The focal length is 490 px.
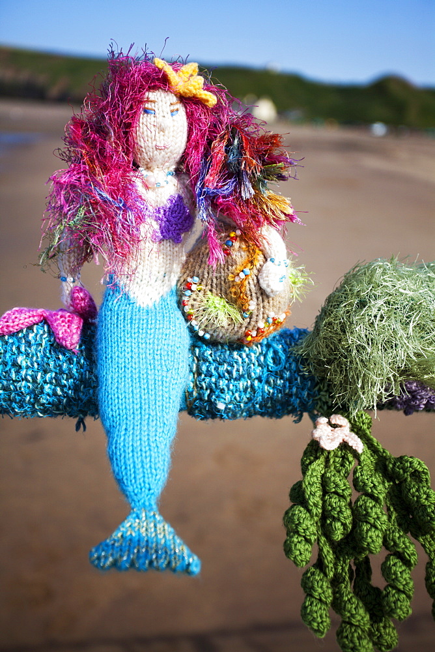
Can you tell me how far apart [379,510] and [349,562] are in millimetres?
62

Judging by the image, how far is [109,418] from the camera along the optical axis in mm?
468

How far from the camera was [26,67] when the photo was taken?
1489 centimetres

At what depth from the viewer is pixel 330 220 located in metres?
5.92

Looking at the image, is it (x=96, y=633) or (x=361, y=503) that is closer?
(x=361, y=503)

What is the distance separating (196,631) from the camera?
1.60 metres

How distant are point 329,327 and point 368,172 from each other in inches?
311

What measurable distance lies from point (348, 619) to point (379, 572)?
1533 millimetres

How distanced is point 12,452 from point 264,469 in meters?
1.33

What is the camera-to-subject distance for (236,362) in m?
0.53

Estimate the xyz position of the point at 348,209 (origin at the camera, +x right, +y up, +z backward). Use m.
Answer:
(1.70, 1.50, -6.27)

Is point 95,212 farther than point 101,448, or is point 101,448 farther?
point 101,448

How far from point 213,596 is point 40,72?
16.4 metres

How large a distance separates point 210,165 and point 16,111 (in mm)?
15278

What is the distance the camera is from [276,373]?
0.54m

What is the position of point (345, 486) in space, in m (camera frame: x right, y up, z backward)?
(0.13, -0.16, -0.48)

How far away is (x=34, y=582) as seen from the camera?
5.77 ft

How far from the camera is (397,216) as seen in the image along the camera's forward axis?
585 cm

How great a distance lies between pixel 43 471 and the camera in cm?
243

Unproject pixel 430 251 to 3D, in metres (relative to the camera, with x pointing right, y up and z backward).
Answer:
(2.09, 0.73, -4.78)

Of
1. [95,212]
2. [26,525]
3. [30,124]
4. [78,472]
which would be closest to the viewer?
[95,212]

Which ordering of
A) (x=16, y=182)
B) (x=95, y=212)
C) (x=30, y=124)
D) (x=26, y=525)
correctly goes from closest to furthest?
(x=95, y=212) < (x=26, y=525) < (x=16, y=182) < (x=30, y=124)
